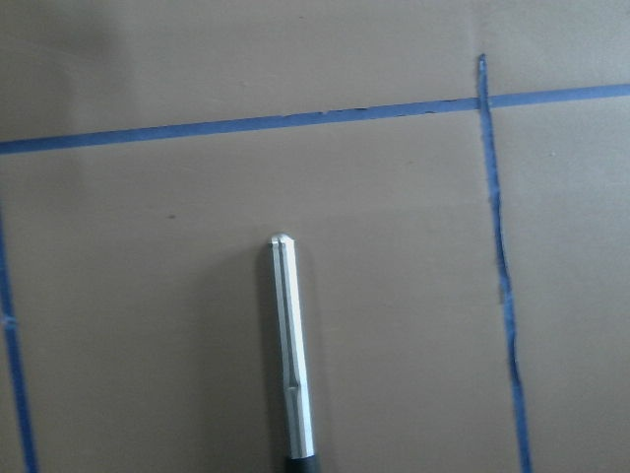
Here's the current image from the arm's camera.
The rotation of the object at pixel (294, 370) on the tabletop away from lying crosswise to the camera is 84 deg.
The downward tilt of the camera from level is 87 deg.
